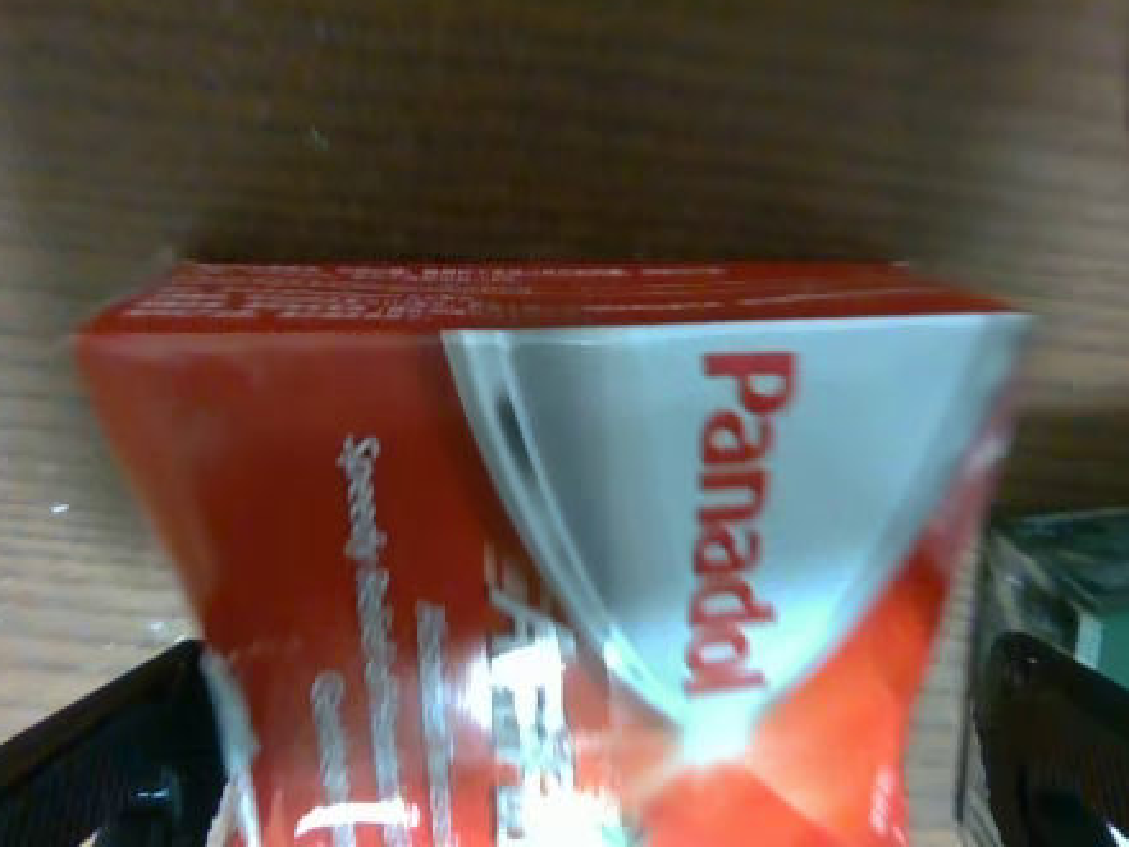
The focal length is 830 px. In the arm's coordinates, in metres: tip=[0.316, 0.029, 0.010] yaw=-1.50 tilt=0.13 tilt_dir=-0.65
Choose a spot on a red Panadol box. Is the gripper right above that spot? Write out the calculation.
Red Panadol box: pixel (567, 500)
Where the gripper would land: (576, 681)
Error right in the image ≈ -0.003 m
Error up in the image ≈ 0.029 m
Image right, in the arm's axes = (cos(yaw), sin(yaw)) = (cos(-1.50), sin(-1.50)) = (0.071, -0.997)
Image up, in the arm's axes = (-sin(yaw), cos(yaw)) = (0.997, 0.071)
Move = error right × image right + error up × image up = -0.003 × (0.071, -0.997) + 0.029 × (0.997, 0.071) = (0.029, 0.005) m
New position = tip + move = (0.316, 0.029) + (0.029, 0.005) = (0.345, 0.034) m
Length of the move = √(0.029² + 0.005²) = 0.029 m
Lined up (within 0.02 m)? 0.029 ≥ 0.02, so no
